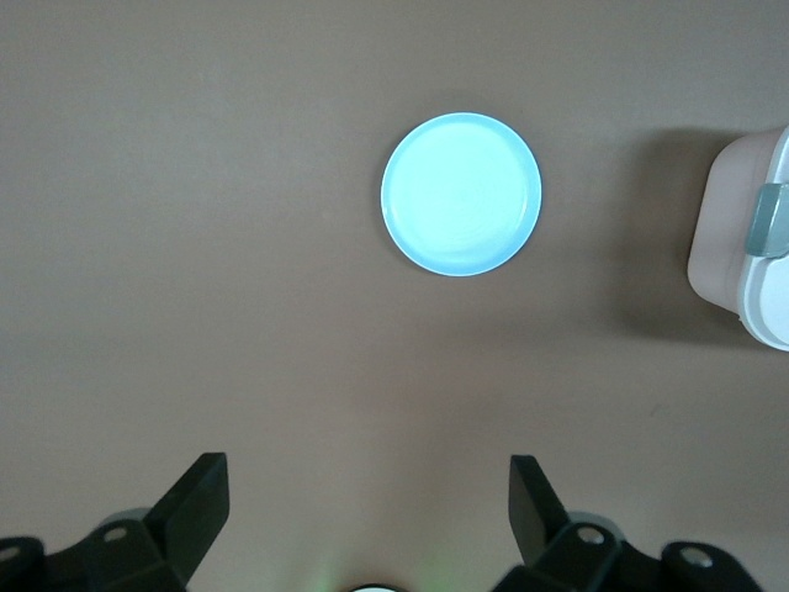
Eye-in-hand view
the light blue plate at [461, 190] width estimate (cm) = 18.6
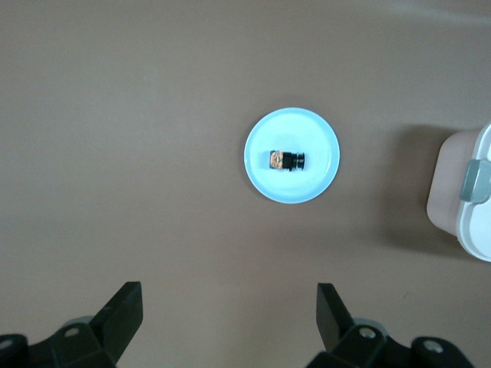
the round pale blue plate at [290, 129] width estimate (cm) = 18.8
